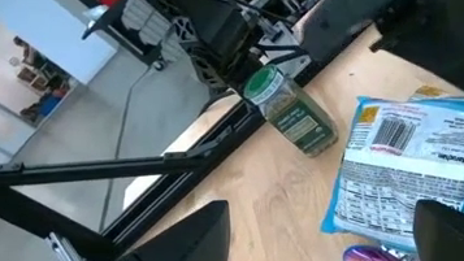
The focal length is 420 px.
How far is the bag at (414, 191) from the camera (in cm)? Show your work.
True size: about 11.0 cm
Endpoints: (397, 252), (442, 97)
Size in the image = sqrt((442 - 397)^2 + (252 - 97)^2) = 161 px
Depth = focal length * true size / size in the image = 420 * 11.0 / 161 = 28.7 cm
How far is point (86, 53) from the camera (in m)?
4.798
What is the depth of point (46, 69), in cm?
471.0
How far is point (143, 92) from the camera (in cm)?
452.0
